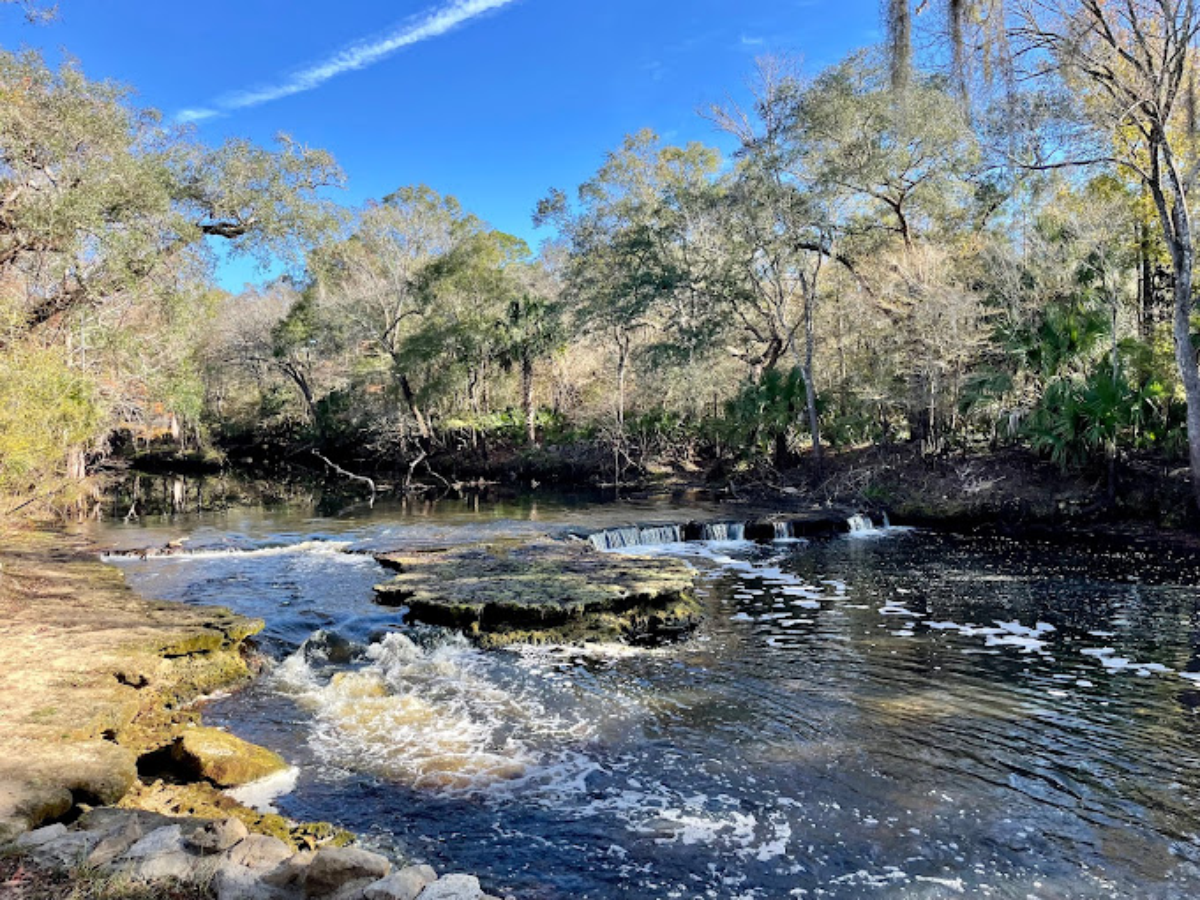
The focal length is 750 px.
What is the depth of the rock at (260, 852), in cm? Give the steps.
Edges: (227, 856), (294, 852)
Physical span ≈ 34.0 cm
Span in the image = √((294 − 227)² + (856 − 852)²) = 67 px
Distance = focal length × physical span ÷ span in the image = 750 × 34.0 ÷ 67 = 380.6 cm
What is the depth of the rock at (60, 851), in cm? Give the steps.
Edges: (38, 863), (97, 835)
Physical span ≈ 31.2 cm
Span in the image = √((97 − 38)² + (863 − 835)²) = 65 px
Distance = focal length × physical span ÷ span in the image = 750 × 31.2 ÷ 65 = 360.0 cm
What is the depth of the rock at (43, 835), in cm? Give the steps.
Edges: (14, 843), (67, 828)
Physical span ≈ 26.9 cm
Span in the image = √((67 − 14)² + (843 − 828)²) = 55 px
Distance = focal length × physical span ÷ span in the image = 750 × 26.9 ÷ 55 = 366.8 cm
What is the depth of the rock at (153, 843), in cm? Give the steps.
Edges: (126, 852), (182, 839)
Physical span ≈ 28.7 cm
Span in the image = √((182 − 126)² + (852 − 839)²) = 57 px
Distance = focal length × physical span ÷ span in the image = 750 × 28.7 ÷ 57 = 377.6 cm
